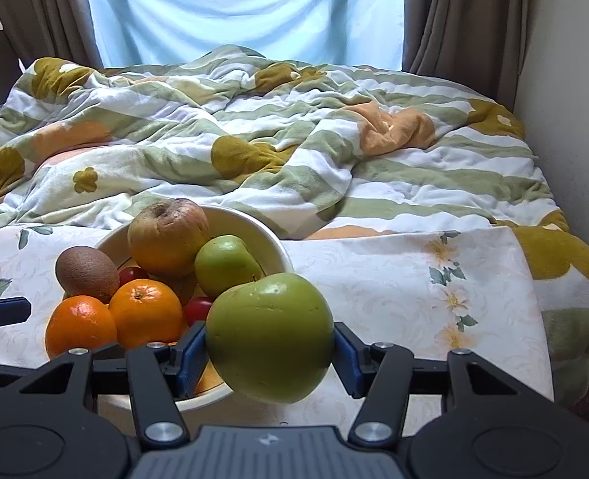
* **depth at the spot at pixel column 91, row 162:** 0.685m.
* **line length the spot at pixel column 144, row 132 to the spot at pixel column 91, row 162:** 0.163m.
* **farther item, the spot at pixel column 229, row 309 vs the spot at pixel column 421, row 317:** The spot at pixel column 421, row 317.
* **sensor-to-spot at pixel column 144, row 132 distance:** 0.791m.
